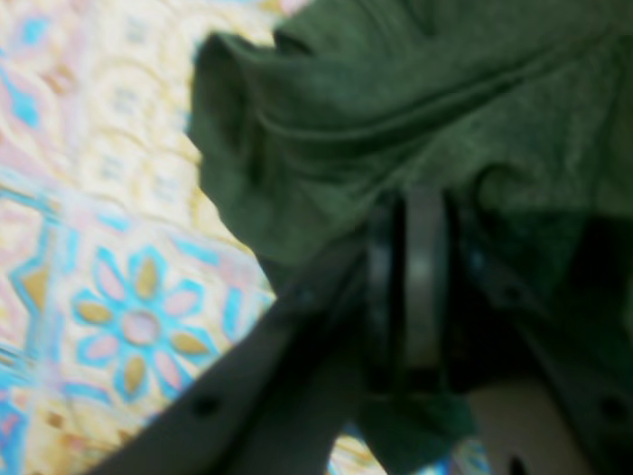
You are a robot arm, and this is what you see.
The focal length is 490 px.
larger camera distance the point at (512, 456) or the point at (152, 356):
the point at (152, 356)
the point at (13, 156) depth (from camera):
245 mm
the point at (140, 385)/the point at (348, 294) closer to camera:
the point at (348, 294)
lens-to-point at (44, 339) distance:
248 mm
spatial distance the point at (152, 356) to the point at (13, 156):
106 mm
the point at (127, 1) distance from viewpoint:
217 mm
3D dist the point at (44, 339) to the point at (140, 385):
50 mm
